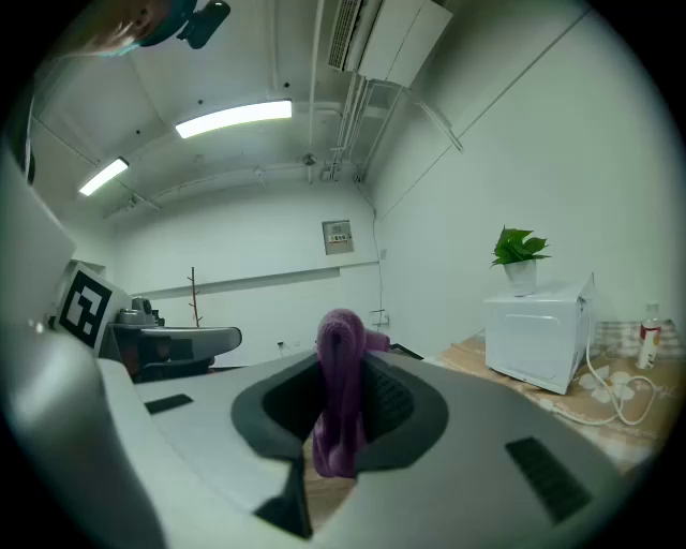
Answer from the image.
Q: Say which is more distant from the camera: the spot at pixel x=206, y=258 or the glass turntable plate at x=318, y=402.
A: glass turntable plate not found
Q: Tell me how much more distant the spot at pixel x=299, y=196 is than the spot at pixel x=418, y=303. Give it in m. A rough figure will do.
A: 0.7
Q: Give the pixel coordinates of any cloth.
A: x=342, y=396
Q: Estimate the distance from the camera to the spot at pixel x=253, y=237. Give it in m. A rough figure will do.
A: 2.3
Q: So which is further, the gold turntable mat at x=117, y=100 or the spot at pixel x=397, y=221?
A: no gold turntable mat visible
